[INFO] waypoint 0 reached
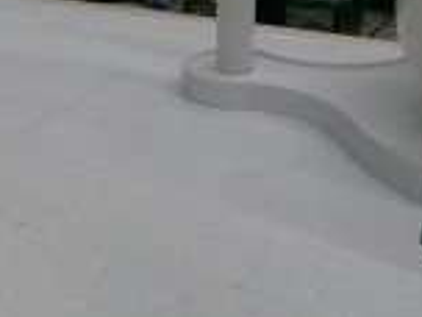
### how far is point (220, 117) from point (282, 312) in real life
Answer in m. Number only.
0.141

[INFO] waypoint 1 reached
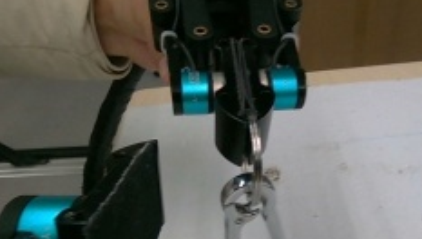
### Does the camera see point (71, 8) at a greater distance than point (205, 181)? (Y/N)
N

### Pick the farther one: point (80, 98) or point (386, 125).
point (80, 98)

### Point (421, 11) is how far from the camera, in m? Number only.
1.793

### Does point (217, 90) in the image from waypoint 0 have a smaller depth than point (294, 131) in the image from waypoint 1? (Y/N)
Y

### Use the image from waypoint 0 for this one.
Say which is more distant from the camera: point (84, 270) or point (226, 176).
point (226, 176)

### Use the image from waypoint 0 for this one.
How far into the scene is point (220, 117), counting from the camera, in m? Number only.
0.318

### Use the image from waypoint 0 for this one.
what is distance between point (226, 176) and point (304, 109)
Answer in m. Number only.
0.071

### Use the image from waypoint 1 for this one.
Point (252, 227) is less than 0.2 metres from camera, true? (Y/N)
N

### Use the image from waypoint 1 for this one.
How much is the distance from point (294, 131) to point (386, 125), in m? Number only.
0.107

